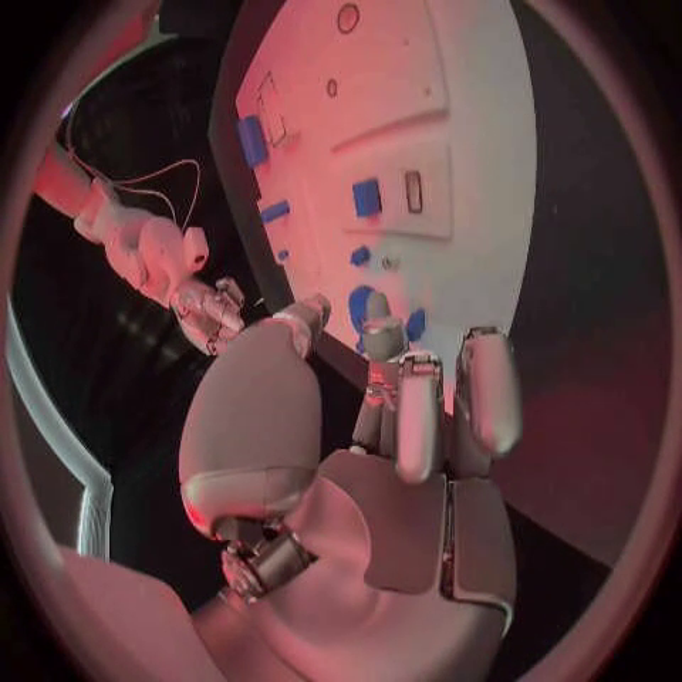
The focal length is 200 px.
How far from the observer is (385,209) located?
137 mm

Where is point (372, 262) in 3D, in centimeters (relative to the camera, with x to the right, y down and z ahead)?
(3.0, -6.4, 18.7)

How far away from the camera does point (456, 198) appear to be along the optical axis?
97 mm

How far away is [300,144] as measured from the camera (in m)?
0.165

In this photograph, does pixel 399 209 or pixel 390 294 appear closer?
pixel 399 209

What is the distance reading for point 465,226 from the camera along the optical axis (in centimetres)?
10.2

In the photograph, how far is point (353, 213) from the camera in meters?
0.166

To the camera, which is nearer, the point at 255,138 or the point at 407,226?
the point at 407,226

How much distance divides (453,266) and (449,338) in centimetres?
5.9

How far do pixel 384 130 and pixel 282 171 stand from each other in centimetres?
16.8

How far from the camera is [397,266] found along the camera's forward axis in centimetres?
16.6

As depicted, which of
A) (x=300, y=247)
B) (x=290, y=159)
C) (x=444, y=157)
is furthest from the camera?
(x=300, y=247)

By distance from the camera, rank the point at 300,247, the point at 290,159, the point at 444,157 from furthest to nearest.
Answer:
the point at 300,247 > the point at 290,159 > the point at 444,157

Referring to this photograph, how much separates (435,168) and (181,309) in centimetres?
34.4

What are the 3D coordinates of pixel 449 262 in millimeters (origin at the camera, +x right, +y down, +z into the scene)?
(78, -47, 124)

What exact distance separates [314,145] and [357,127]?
0.063 meters

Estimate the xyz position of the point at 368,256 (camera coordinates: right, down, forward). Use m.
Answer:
(0.026, -0.069, 0.186)

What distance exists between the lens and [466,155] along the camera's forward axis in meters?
0.079

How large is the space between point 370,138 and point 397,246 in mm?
75

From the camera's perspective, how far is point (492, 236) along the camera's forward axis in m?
0.091

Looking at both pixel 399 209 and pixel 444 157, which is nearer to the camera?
pixel 444 157

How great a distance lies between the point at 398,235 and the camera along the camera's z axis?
0.146m

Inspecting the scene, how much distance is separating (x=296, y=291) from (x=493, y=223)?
0.356m
